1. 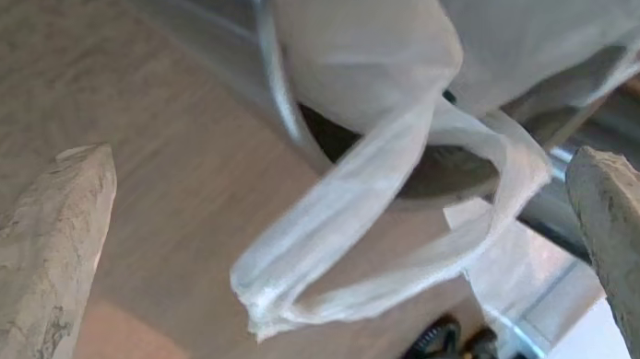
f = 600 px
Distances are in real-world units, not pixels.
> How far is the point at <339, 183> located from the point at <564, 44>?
12.9 centimetres
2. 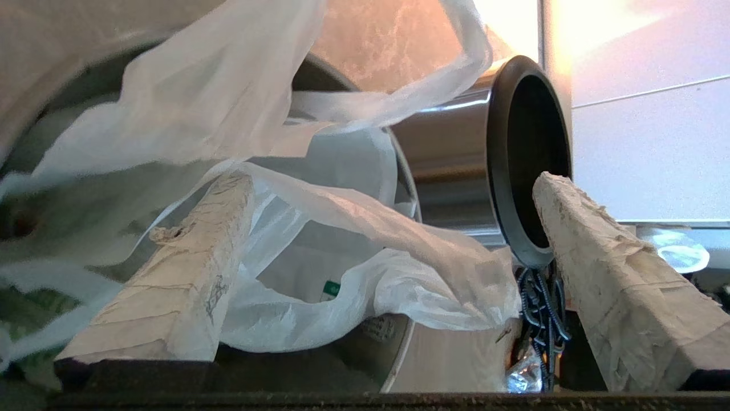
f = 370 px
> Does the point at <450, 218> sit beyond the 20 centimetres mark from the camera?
Yes
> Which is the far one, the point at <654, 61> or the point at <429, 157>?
The point at <654, 61>
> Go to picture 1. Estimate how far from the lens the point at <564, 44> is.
22.8 centimetres
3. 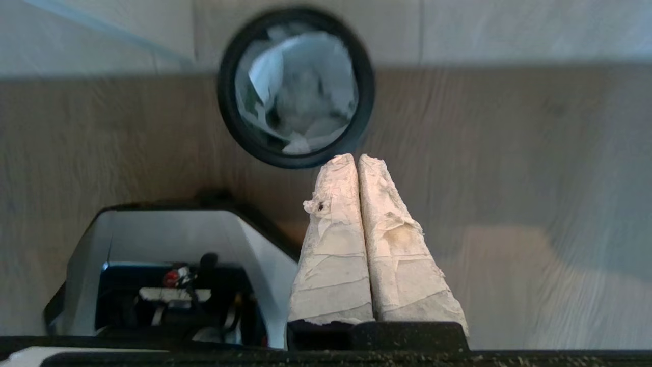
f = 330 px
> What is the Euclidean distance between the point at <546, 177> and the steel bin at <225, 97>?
70.7 centimetres
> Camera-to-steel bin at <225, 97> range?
44.1 centimetres
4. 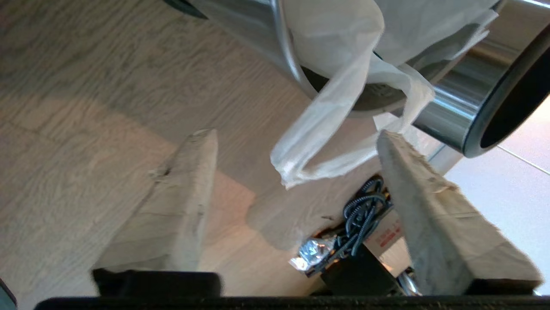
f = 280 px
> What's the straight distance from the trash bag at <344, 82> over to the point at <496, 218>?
117.5 centimetres
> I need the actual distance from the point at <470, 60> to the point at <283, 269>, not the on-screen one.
101.4 centimetres
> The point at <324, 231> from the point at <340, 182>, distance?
27.2 centimetres
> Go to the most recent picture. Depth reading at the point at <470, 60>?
29.4 centimetres
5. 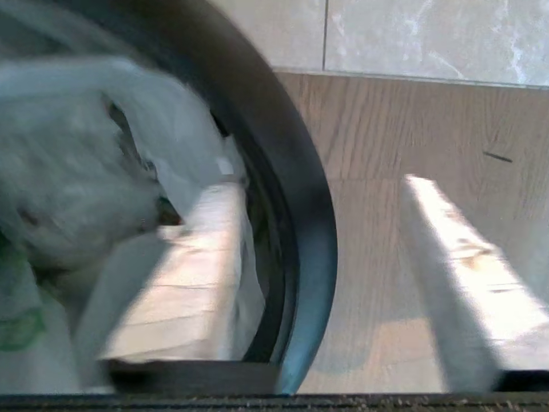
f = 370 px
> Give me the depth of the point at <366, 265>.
54.9 centimetres
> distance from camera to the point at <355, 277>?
54.9 centimetres
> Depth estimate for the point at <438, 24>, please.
48.2 centimetres
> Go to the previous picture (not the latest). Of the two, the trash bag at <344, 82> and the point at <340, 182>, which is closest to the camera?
The trash bag at <344, 82>
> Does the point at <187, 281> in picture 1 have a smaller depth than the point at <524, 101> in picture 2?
No
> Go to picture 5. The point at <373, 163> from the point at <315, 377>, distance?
34.3 centimetres
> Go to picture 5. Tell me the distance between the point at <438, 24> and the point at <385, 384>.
56.7 centimetres
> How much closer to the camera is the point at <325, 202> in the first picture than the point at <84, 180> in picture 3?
69.2 centimetres
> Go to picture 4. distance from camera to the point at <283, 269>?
111.9 centimetres
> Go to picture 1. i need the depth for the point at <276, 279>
17.4 centimetres
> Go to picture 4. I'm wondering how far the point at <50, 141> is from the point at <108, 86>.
11.0 centimetres
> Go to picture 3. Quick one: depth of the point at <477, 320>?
78.7 centimetres
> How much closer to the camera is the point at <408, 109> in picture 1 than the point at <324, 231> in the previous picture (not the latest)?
96.2 centimetres
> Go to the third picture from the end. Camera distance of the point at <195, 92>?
80.0 centimetres
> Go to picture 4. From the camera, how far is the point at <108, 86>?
37.8 centimetres
